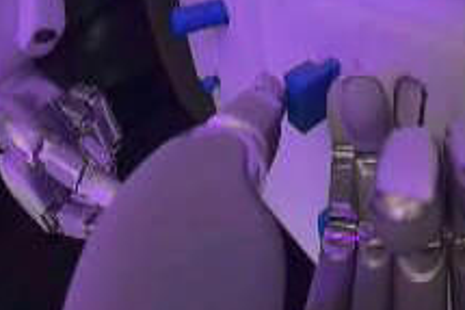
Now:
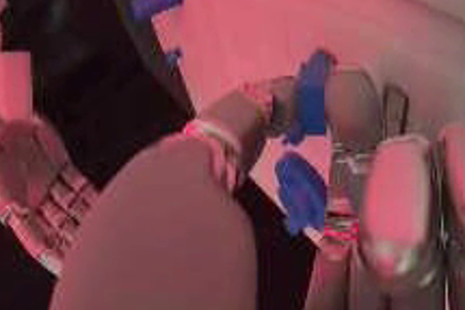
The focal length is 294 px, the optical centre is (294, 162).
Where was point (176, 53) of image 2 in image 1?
[213, 79]
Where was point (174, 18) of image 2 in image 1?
[214, 39]
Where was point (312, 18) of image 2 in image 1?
[398, 37]
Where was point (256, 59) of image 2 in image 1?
hidden
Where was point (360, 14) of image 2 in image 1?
out of view
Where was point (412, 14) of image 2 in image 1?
out of view
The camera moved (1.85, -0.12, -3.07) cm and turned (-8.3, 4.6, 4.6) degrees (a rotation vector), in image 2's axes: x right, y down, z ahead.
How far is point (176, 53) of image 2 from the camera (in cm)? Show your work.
Same point in image 1: (213, 79)
Lens distortion: too large to triangulate
Estimated depth ≈ 26.3 cm
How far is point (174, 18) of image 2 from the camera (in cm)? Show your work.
Same point in image 1: (214, 39)
Lens distortion: too large to triangulate
Estimated depth ≈ 24.2 cm
